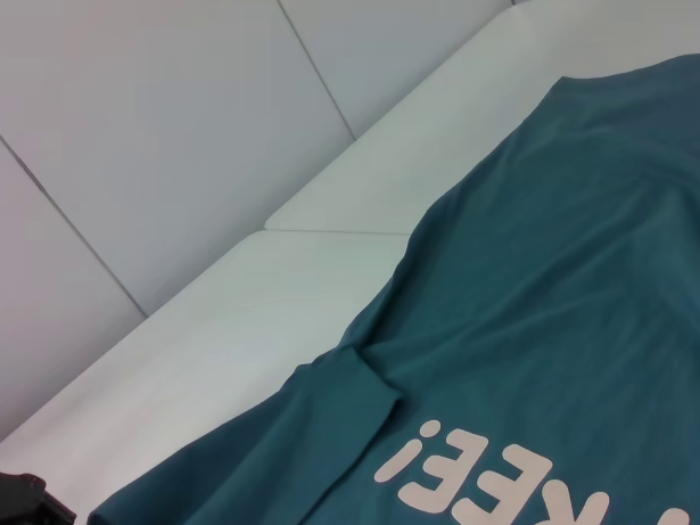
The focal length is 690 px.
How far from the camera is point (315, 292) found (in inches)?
26.17

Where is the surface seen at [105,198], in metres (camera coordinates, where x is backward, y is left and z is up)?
(-0.840, 0.294, 0.077)

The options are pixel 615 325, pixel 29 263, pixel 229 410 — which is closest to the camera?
pixel 615 325

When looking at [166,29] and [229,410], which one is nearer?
[229,410]

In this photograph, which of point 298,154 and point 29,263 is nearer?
point 29,263

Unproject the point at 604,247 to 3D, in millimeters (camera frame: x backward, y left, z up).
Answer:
(-471, -174, 10)

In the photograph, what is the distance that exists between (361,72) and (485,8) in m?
0.265

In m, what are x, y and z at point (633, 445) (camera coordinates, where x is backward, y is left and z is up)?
(-0.332, -0.136, -0.088)

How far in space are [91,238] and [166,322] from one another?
143mm

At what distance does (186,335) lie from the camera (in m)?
0.747

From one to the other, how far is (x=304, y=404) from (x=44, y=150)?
1.634ft

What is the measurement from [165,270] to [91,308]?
9.9 cm

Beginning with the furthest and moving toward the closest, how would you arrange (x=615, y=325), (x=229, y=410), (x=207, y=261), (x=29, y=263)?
(x=207, y=261)
(x=29, y=263)
(x=229, y=410)
(x=615, y=325)

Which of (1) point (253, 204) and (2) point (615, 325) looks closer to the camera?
(2) point (615, 325)

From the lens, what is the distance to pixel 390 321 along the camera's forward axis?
1.766ft

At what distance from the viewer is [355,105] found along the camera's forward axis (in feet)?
3.326

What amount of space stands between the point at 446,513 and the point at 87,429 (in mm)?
449

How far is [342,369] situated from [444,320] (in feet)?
0.271

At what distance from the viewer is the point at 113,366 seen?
30.93 inches

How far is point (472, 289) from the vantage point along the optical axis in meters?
0.515

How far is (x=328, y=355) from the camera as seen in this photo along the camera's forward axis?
0.517m

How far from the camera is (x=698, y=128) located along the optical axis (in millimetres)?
531

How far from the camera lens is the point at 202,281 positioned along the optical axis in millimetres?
855
